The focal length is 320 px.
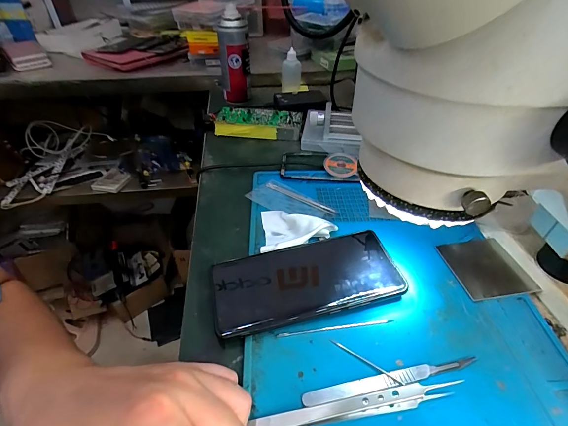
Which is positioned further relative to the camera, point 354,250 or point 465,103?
point 354,250

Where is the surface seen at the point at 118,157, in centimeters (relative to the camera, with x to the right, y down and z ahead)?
(-44.0, -14.8, 84.3)

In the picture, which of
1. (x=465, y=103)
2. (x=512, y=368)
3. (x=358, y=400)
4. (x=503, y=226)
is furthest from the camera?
(x=503, y=226)

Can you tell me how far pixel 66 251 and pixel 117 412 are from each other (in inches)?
47.37

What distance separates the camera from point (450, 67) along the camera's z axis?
11.7 centimetres

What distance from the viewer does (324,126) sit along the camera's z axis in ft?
1.51

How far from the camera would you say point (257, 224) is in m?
0.35

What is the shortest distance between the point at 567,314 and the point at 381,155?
238 mm

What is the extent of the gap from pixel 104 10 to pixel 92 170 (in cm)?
44.5

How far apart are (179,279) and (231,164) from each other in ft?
2.71

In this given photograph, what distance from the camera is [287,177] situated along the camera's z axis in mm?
420

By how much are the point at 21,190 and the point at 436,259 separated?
3.048ft

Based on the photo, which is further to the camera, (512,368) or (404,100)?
(512,368)

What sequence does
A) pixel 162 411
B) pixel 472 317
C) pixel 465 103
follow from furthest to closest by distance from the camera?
pixel 472 317
pixel 162 411
pixel 465 103

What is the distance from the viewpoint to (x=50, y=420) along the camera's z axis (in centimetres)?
16.9

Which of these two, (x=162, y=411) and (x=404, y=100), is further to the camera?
(x=162, y=411)

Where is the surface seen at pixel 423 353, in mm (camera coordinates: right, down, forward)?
(108, 109, 247)

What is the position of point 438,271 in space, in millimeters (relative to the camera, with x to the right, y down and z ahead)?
(150, 57, 309)

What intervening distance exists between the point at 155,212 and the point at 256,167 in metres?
1.21

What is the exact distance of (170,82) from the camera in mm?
649

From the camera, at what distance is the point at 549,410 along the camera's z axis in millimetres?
219

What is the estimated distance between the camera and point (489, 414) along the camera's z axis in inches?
8.51

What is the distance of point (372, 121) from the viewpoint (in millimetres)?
166
